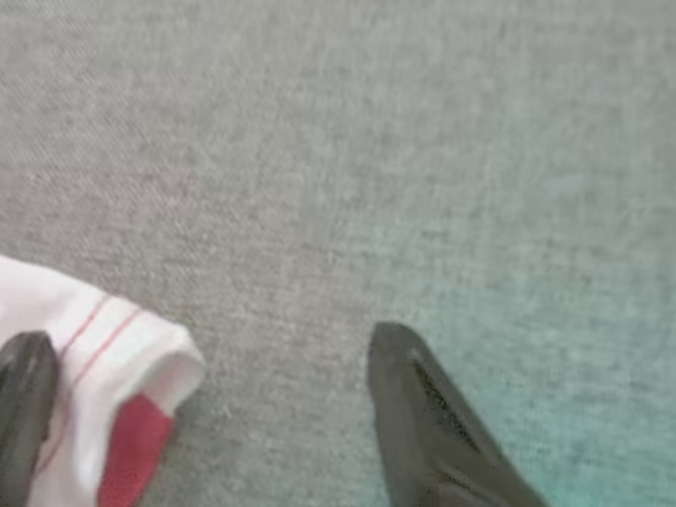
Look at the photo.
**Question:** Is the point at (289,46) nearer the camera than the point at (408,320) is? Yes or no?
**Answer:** No

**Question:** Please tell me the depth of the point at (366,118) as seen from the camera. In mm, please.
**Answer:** 136 mm

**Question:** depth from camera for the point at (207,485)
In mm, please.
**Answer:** 108 mm

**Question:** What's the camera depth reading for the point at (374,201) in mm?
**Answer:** 127 mm

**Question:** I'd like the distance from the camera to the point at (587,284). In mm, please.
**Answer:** 119 mm

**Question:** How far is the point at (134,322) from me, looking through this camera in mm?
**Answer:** 108 mm

